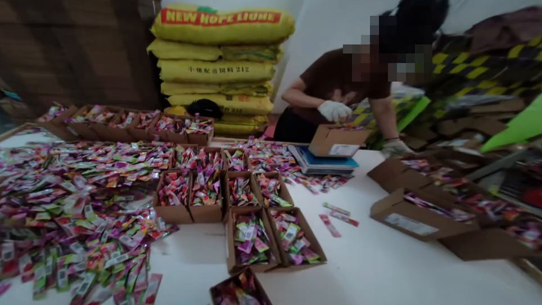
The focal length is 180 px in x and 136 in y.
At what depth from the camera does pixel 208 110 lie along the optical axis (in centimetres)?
128.2

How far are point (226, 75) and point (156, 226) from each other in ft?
4.72

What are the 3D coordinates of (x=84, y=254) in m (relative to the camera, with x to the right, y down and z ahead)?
(-0.564, 0.414, 0.369)

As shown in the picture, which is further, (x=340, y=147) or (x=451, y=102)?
(x=451, y=102)

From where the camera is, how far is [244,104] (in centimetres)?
164.3

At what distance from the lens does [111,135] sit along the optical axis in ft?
2.56

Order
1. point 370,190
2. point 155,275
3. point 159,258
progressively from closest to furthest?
point 155,275, point 159,258, point 370,190

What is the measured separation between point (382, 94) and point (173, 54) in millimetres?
1368

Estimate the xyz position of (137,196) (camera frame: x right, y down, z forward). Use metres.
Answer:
(-0.577, 0.251, 0.622)

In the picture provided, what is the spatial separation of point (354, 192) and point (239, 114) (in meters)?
1.26

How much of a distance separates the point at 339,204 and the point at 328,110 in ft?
1.83

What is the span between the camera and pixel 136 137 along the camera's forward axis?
2.631 feet

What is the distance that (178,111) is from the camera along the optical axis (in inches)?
49.75

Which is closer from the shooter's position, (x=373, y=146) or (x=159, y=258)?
(x=159, y=258)

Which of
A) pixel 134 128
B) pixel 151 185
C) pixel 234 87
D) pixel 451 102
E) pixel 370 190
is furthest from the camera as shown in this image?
pixel 451 102

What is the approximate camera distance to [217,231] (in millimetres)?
590

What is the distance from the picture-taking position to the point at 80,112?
0.76 metres

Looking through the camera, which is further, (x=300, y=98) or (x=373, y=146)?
(x=373, y=146)

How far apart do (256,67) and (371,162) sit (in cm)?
119.7

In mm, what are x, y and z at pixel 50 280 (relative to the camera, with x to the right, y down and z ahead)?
(-607, 474, 300)

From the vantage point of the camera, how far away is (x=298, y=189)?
0.93 meters

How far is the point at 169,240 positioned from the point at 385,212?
0.88 metres

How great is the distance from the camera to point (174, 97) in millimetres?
1415
